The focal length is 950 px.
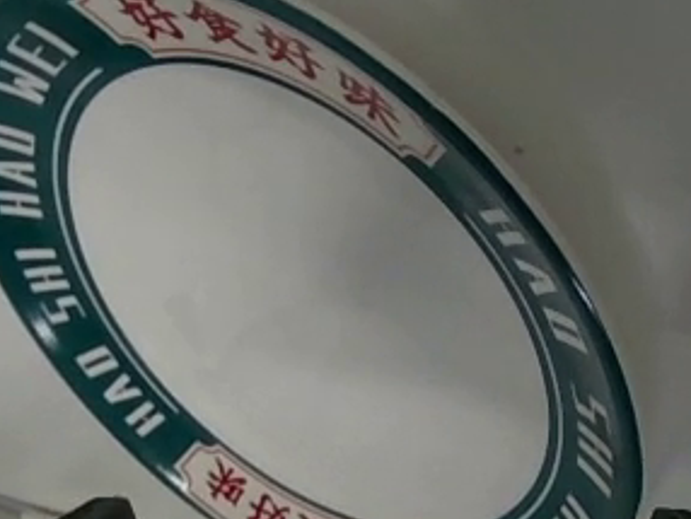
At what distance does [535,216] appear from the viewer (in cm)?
14.4

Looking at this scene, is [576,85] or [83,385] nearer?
[576,85]

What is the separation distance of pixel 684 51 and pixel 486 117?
36 millimetres

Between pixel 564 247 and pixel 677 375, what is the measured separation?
4.2 cm

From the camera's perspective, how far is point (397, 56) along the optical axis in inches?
6.47

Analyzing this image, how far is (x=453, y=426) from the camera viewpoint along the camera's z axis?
0.213 meters

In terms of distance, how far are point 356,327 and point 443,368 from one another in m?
0.022

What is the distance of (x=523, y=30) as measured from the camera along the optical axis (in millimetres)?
148

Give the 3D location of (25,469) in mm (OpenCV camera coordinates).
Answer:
(-136, 89, 403)

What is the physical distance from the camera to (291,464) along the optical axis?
0.862ft

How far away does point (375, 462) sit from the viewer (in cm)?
23.9

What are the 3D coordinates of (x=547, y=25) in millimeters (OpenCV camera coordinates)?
(30, -35, 145)

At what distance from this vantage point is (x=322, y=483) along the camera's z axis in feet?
0.852

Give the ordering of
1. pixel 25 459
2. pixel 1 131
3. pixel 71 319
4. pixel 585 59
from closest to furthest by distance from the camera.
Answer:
pixel 585 59
pixel 1 131
pixel 71 319
pixel 25 459

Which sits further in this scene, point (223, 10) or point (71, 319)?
point (71, 319)

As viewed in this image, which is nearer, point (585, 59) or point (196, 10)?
point (585, 59)

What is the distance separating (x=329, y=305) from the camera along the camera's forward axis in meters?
0.214

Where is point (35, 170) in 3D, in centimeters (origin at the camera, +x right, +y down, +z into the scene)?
(-7.4, -2.1, 23.6)

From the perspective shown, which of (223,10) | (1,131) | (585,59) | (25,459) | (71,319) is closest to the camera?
(585,59)

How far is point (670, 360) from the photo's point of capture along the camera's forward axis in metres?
0.168

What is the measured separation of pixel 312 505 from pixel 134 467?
9.3 centimetres

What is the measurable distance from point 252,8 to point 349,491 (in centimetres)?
14.1

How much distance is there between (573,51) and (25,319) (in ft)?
0.595
